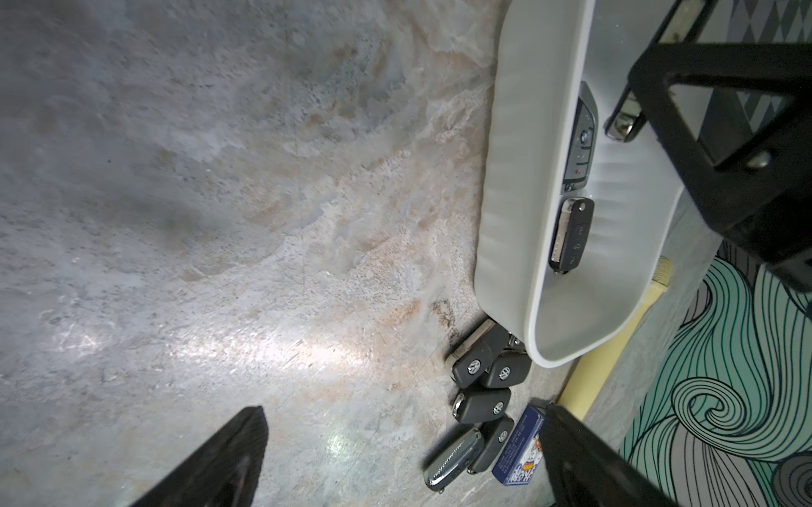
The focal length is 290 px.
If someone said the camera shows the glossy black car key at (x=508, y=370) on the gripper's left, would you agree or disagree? Disagree
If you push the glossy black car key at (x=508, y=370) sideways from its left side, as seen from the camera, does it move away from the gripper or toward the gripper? Away from the gripper
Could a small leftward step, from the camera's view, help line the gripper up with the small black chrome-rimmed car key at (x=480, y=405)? No
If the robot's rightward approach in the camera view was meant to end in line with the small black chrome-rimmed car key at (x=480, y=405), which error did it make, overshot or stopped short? Stopped short
